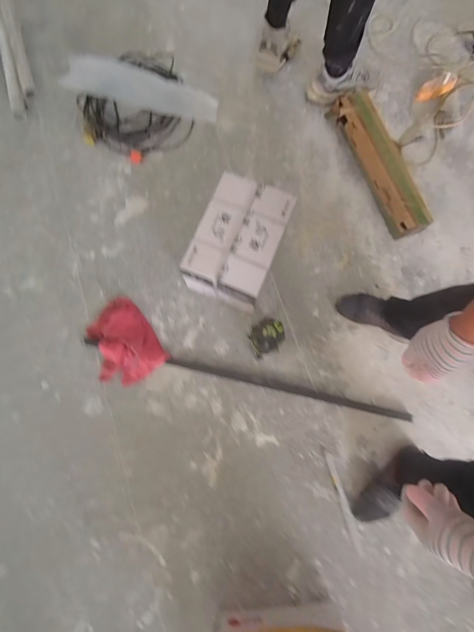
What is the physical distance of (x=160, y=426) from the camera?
102.1cm

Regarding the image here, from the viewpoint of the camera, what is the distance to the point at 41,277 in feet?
3.641

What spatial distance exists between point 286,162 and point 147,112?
598 mm

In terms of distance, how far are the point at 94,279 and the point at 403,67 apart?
1.530 m

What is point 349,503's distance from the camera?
969mm

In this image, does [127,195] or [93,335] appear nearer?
[93,335]

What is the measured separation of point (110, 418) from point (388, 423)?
907 mm

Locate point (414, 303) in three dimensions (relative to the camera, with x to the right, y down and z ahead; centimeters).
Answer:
(49.6, -3.5, 89.1)

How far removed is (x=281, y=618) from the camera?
888 millimetres

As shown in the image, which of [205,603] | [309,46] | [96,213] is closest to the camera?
[205,603]

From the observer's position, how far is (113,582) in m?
0.927

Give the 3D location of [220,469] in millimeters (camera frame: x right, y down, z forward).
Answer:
(-52, 481, 995)

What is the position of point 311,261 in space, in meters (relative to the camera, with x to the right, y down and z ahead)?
(0.268, -0.198, 1.154)

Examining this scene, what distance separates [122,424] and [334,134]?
1338mm

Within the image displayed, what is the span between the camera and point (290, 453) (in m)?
1.021

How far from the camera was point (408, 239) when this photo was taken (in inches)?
46.80

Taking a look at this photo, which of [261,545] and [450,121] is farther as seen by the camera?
[450,121]

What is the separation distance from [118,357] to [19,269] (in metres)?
0.543

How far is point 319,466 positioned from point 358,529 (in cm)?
20.3

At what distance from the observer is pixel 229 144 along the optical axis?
4.211 ft

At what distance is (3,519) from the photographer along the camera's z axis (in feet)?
3.218

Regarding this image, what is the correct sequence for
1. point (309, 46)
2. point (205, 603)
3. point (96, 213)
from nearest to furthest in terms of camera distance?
point (205, 603), point (96, 213), point (309, 46)

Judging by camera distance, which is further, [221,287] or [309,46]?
[309,46]
